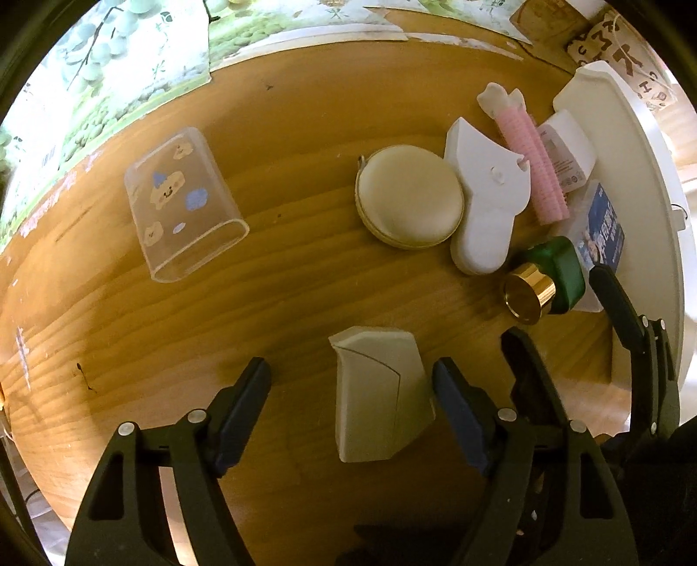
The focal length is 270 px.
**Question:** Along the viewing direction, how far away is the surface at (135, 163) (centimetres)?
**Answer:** 8.7 cm.

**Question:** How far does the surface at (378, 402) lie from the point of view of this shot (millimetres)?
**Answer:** 101 mm.

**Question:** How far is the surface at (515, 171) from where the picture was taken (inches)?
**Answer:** 4.8 in.

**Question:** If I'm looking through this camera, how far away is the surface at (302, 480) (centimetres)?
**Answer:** 11.9 cm.

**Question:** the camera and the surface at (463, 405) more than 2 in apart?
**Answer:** Yes.

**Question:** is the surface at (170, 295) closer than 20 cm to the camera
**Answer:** Yes.

